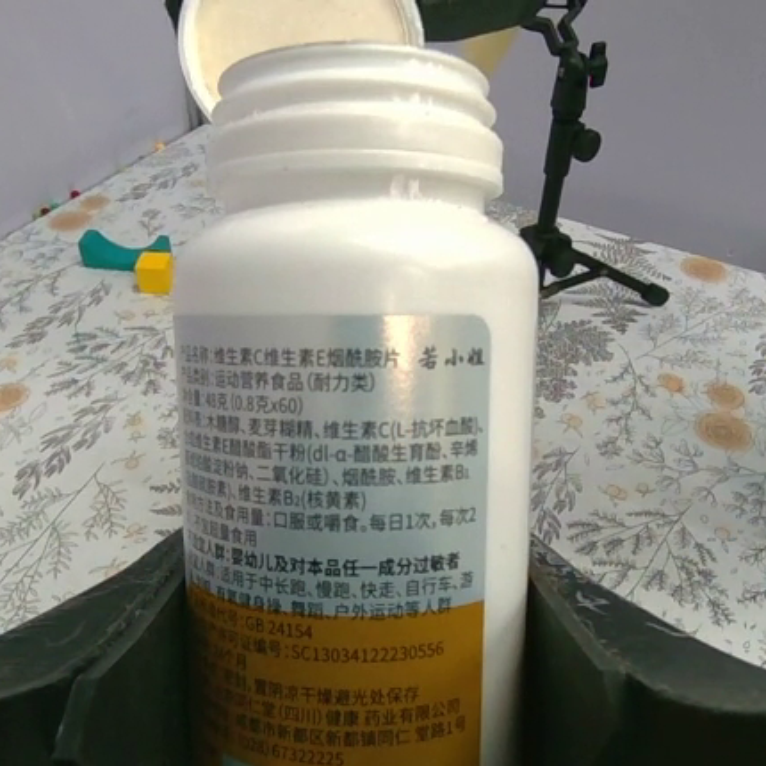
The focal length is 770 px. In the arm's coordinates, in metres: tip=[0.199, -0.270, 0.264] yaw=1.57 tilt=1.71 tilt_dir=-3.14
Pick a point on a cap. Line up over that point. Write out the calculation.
Cap: pixel (225, 40)
Spot straight below the gripper: below the image
Error right in the image ≈ -0.029 m
Error up in the image ≈ 0.076 m
Image right, in the arm's axes = (cos(yaw), sin(yaw)) = (cos(1.57), sin(1.57)) = (0.001, 1.000)
Image up, in the arm's axes = (-sin(yaw), cos(yaw)) = (-1.000, 0.001)
Move = error right × image right + error up × image up = -0.029 × (0.001, 1.000) + 0.076 × (-1.000, 0.001) = (-0.076, -0.029) m
New position = tip + move = (0.199, -0.270) + (-0.076, -0.029) = (0.123, -0.299) m
Distance to move = √((-0.076)² + (-0.029)²) = 0.081 m
Lined up before moving (within 0.02 m)? 0.081 ≥ 0.02, so no
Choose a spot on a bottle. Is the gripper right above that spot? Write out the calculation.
Bottle: pixel (357, 289)
Spot straight below the gripper: below the image
Error right in the image ≈ 0.000 m
Error up in the image ≈ -0.027 m (as if seen from straight overhead; perspective puts the point's pixel above the landing spot)
Image right, in the arm's axes = (cos(yaw), sin(yaw)) = (cos(1.57), sin(1.57)) = (0.001, 1.000)
Image up, in the arm's axes = (-sin(yaw), cos(yaw)) = (-1.000, 0.001)
Move = error right × image right + error up × image up = 0.000 × (0.001, 1.000) + (-0.027) × (-1.000, 0.001) = (0.027, 0.000) m
New position = tip + move = (0.199, -0.270) + (0.027, 0.000) = (0.226, -0.270) m
Distance to move = √(0.027² + 0.000²) = 0.027 m
Lined up (within 0.02 m)? 0.027 ≥ 0.02, so no
